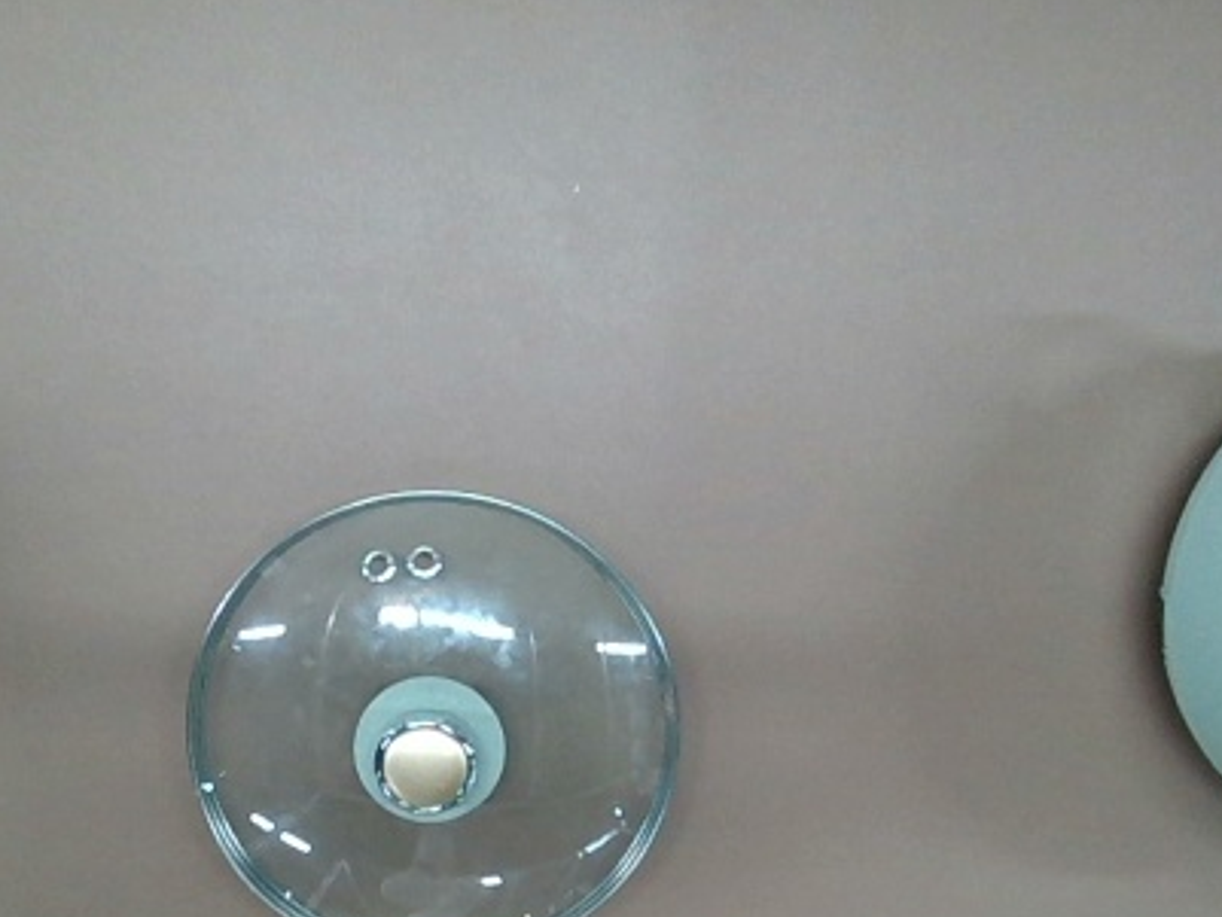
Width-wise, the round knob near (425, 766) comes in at 4.4cm.
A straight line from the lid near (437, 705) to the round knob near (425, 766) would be 3.2cm long.
